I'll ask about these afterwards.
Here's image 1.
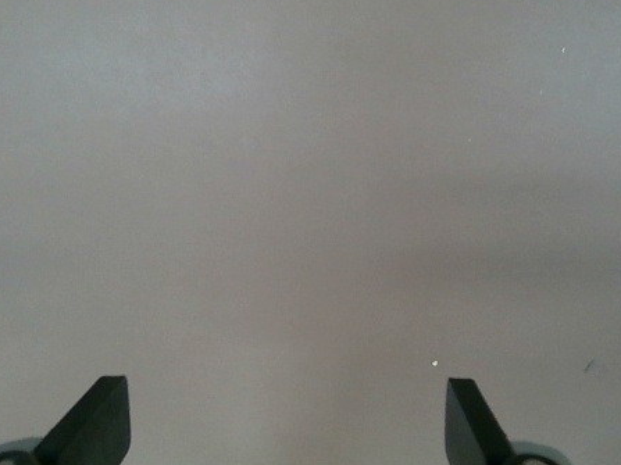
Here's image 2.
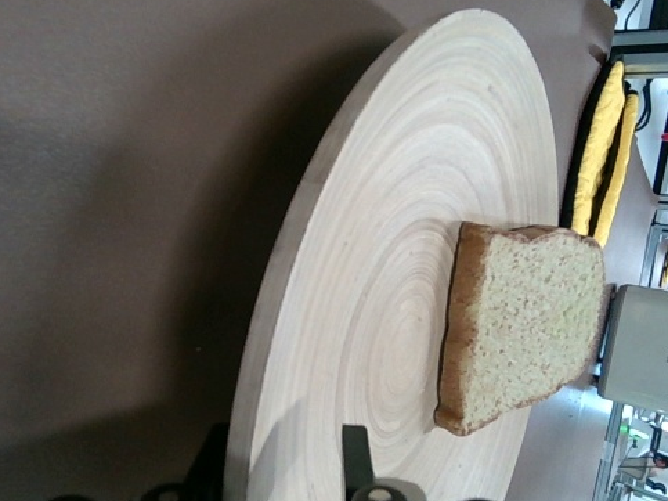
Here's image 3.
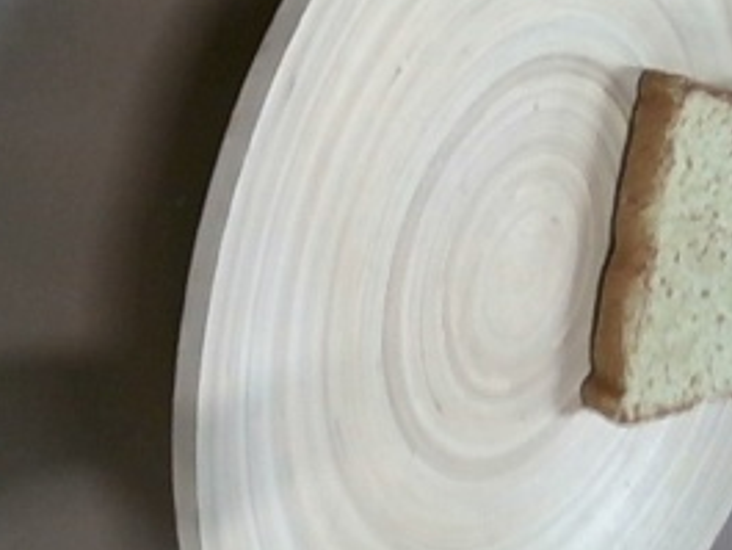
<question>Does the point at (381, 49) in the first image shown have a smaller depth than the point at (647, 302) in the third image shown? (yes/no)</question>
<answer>no</answer>
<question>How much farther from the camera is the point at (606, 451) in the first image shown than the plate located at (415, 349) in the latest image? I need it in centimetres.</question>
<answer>37.2</answer>
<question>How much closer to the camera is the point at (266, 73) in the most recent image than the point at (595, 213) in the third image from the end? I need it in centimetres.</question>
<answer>41.1</answer>
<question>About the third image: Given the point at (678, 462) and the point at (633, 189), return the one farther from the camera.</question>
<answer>point at (678, 462)</answer>
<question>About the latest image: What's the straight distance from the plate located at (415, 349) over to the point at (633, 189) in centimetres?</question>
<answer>10.1</answer>
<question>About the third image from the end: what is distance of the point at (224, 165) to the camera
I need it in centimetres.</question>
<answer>63.1</answer>
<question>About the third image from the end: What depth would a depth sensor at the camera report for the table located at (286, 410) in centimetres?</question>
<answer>69.4</answer>
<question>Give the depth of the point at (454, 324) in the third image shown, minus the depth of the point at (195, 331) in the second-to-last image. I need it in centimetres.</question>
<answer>15.0</answer>
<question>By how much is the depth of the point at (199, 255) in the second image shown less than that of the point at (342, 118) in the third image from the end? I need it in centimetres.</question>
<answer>44.5</answer>
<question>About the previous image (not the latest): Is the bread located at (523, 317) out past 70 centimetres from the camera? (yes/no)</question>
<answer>no</answer>
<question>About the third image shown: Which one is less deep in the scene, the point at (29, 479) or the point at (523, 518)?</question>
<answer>point at (29, 479)</answer>
